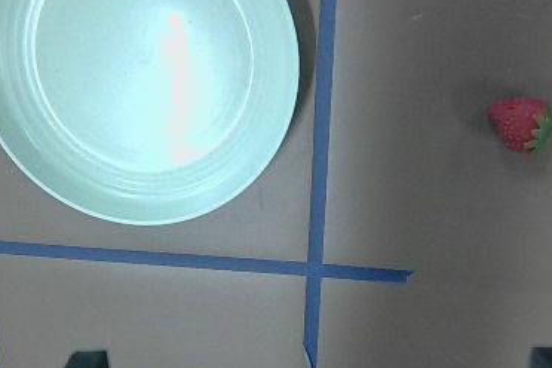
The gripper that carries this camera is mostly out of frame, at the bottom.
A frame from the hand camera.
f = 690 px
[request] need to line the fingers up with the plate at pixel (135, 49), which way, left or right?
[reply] Left, as far as I can tell.
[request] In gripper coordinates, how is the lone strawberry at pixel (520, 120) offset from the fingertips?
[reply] It needs 0.122 meters to the right, 0.033 meters up and 0.235 meters forward.
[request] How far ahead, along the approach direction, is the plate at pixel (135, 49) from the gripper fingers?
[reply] 0.274 meters in the pointing direction.
